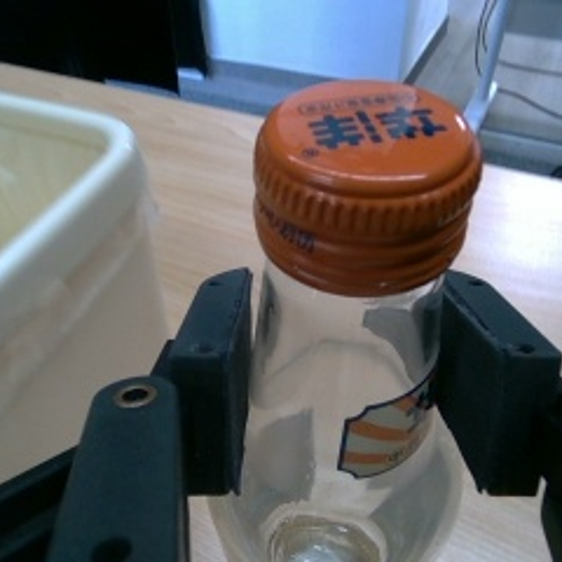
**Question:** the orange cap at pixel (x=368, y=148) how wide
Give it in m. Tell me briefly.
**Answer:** The width across the orange cap at pixel (x=368, y=148) works out to 0.03 metres.

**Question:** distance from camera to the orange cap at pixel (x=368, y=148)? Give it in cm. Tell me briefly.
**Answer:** The orange cap at pixel (x=368, y=148) is at a depth of 7 centimetres.

